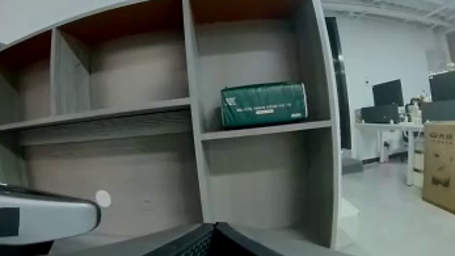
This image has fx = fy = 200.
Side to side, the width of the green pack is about seventy-six millimetres.
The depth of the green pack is three hundred fifty-eight millimetres.
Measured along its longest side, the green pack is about one hundred sixty-five millimetres.
